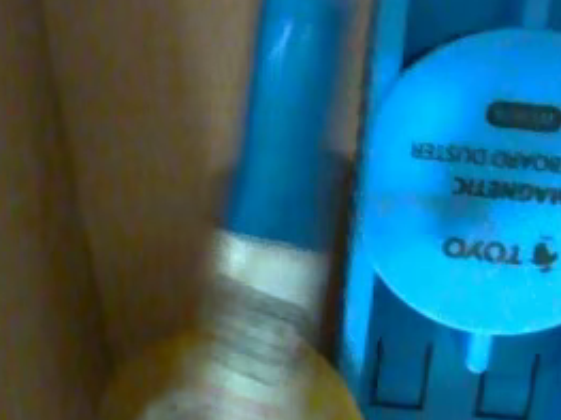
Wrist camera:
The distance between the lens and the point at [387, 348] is 13.8 cm.
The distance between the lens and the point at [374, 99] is 11.9 cm.
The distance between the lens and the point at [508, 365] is 13.7 cm.
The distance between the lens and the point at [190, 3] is 14.5 cm.
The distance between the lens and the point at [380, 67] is 11.9 cm.
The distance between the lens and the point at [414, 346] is 13.8 cm.
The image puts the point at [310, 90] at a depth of 11.7 cm.
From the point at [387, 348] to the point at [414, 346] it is 0.5 cm.
